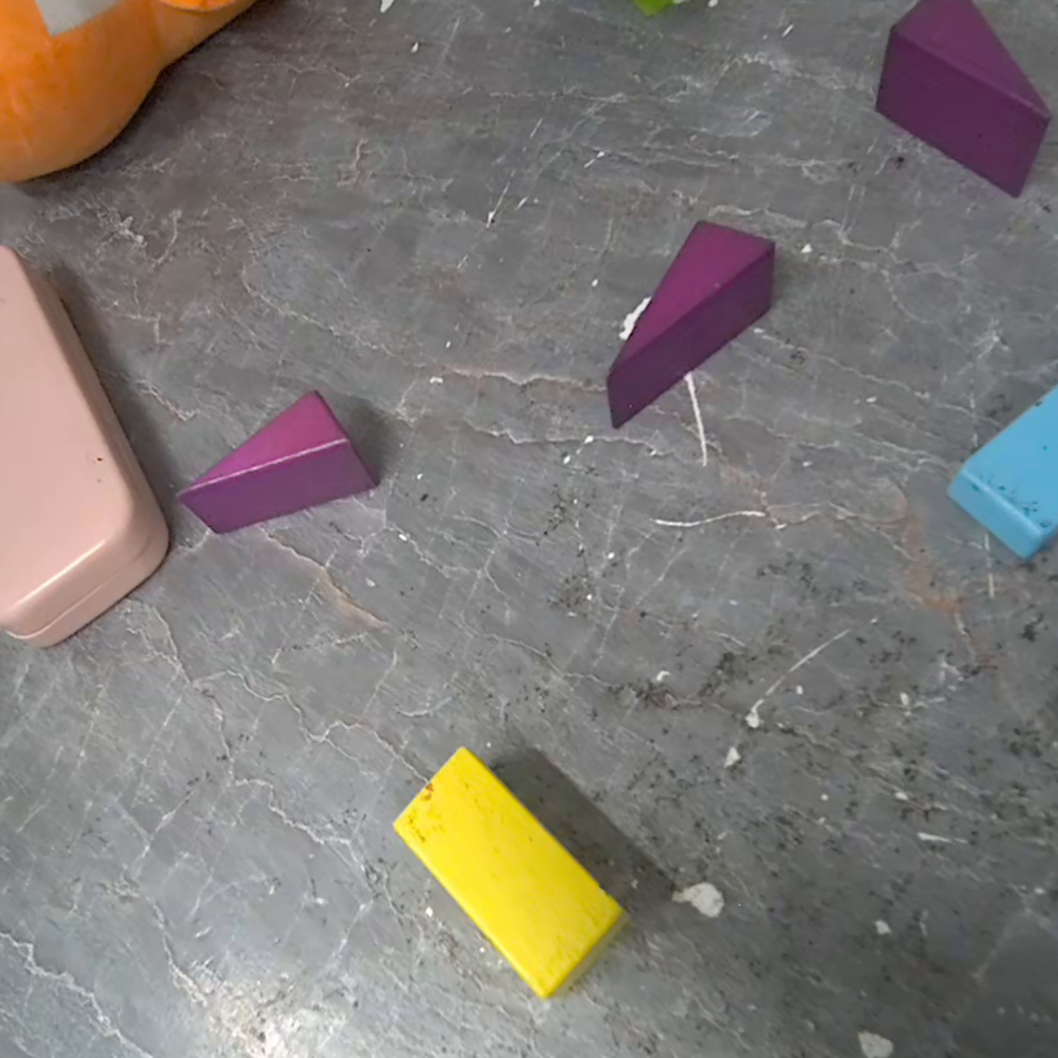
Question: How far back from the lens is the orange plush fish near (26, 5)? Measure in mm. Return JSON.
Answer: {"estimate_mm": 331}

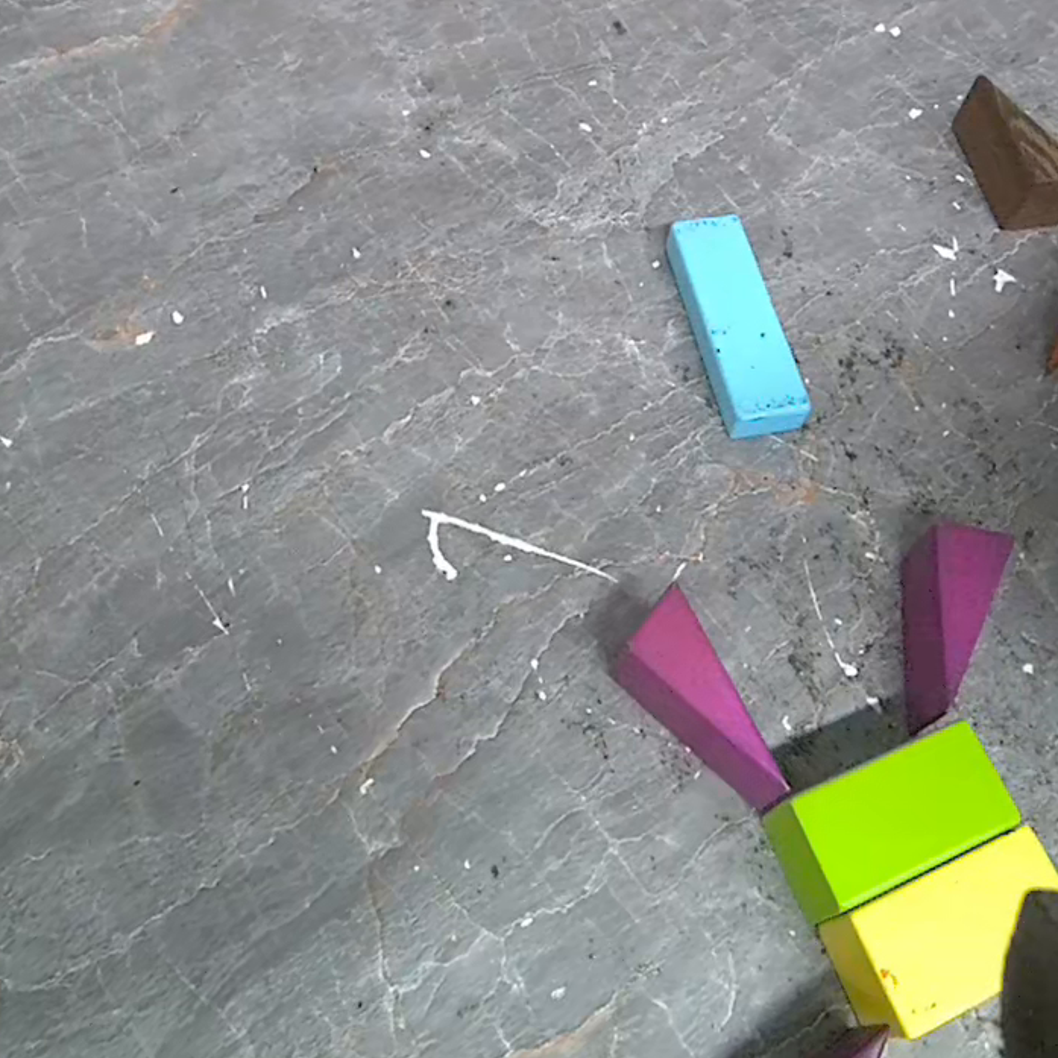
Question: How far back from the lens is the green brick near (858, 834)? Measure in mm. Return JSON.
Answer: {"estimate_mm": 278}

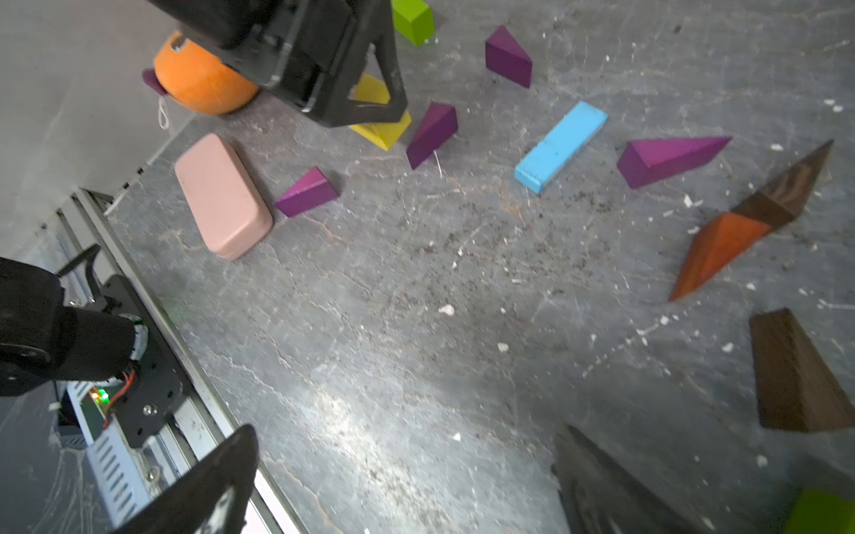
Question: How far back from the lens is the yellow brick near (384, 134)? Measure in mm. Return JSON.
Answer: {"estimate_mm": 214}

